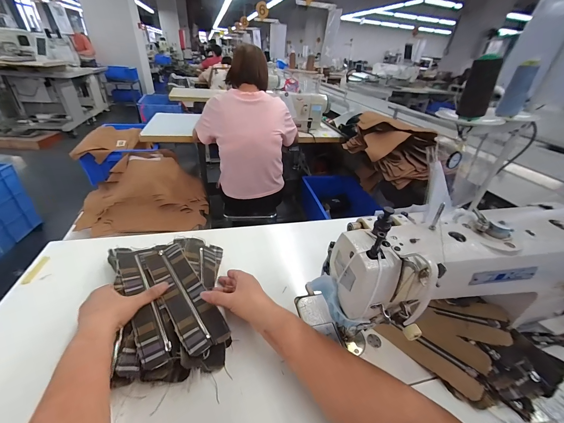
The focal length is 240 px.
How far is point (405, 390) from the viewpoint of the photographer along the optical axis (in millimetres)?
281

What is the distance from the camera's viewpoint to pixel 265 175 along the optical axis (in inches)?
44.76

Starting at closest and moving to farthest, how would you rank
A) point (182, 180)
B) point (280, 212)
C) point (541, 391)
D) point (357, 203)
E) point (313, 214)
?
point (541, 391) → point (182, 180) → point (313, 214) → point (357, 203) → point (280, 212)

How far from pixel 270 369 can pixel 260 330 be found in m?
0.06

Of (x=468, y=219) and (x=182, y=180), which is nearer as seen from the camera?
(x=468, y=219)

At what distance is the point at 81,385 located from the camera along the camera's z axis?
254 mm

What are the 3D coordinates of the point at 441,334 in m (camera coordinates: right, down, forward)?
(0.260, 0.200, 0.391)

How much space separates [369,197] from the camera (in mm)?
1427

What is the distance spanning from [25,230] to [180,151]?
1122mm

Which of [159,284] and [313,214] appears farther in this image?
[313,214]

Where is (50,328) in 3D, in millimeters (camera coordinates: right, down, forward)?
(-375, 190, 389)

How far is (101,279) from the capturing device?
1.607 feet

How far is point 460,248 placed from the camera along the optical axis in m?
0.30

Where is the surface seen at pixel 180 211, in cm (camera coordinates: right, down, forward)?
(-46.5, -0.1, 110.3)

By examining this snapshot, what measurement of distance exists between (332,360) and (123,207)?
1.10 metres

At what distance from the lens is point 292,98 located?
143.1cm

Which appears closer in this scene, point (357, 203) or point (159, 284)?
point (159, 284)

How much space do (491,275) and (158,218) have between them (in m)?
1.08

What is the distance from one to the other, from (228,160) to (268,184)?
219 mm

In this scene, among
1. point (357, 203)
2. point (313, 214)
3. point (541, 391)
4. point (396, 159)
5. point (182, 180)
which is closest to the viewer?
point (541, 391)

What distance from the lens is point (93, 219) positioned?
1030 mm

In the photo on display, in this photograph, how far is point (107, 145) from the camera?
4.234 ft

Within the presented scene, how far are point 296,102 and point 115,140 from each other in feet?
3.45
